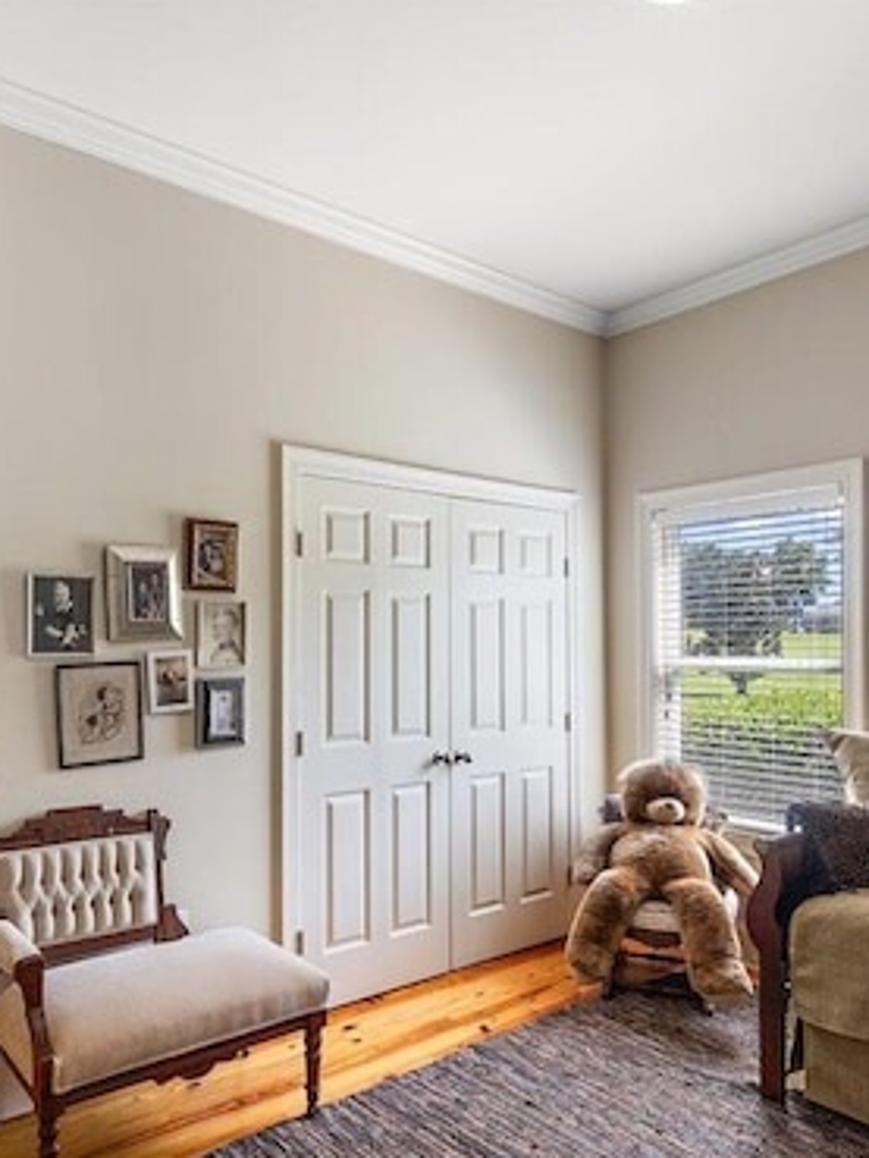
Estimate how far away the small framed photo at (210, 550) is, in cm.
300.4
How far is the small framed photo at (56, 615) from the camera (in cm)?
270.7
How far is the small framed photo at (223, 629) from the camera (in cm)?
305.7
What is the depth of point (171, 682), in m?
2.93
